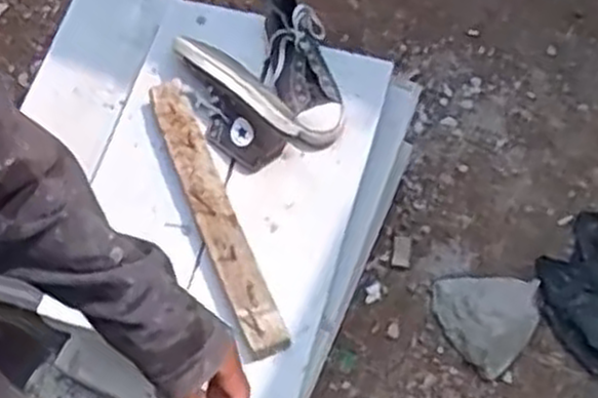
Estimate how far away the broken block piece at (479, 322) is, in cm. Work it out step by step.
Edge pixels: (434, 314), (539, 314)
Real size ≈ 17.6 cm
Size in the image = 539 - 434 = 105 px
Focal length ≈ 820 px
Depth = focal length · real size / size in the image = 820 · 17.6 / 105 = 137.4 cm
